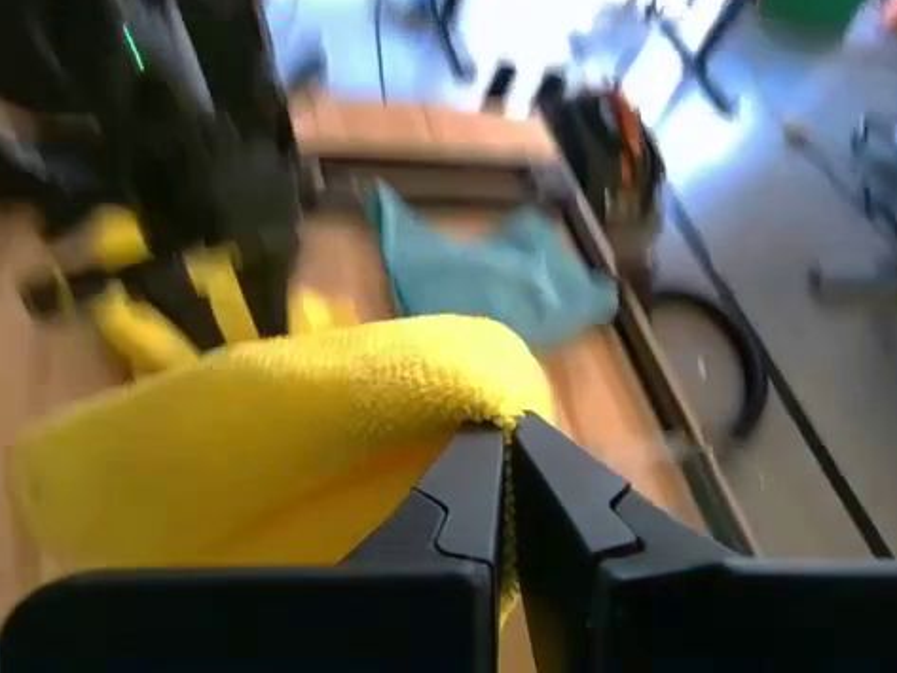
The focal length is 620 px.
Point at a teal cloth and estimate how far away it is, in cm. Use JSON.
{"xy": [509, 277], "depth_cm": 59.6}
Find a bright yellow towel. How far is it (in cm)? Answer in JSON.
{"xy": [336, 435], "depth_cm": 11.1}
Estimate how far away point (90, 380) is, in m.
0.448
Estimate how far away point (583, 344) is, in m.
0.622
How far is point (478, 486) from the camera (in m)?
0.076
